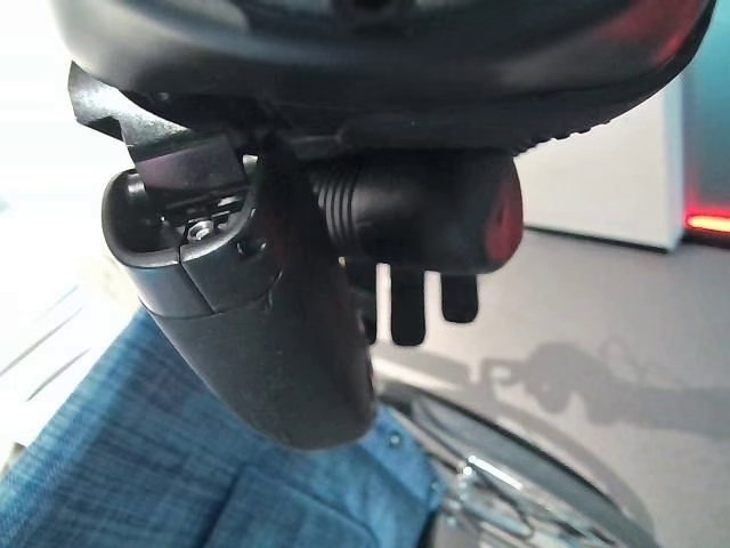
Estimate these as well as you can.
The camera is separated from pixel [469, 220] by 3 inches.
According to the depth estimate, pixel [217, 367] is 3 inches from the camera.
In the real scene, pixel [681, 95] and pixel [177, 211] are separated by 36 inches, point to point.
